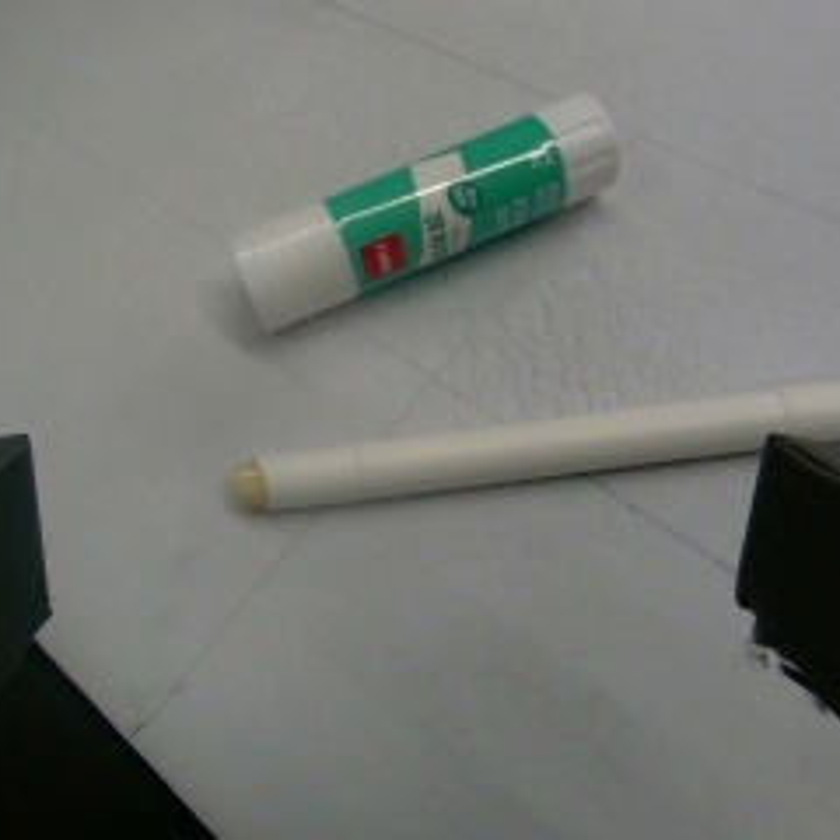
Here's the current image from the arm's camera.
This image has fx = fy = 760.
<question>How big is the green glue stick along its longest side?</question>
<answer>Roughly 97 millimeters.</answer>
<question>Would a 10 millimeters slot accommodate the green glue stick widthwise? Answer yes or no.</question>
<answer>No.</answer>
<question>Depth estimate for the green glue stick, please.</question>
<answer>Roughly 184 millimeters.</answer>
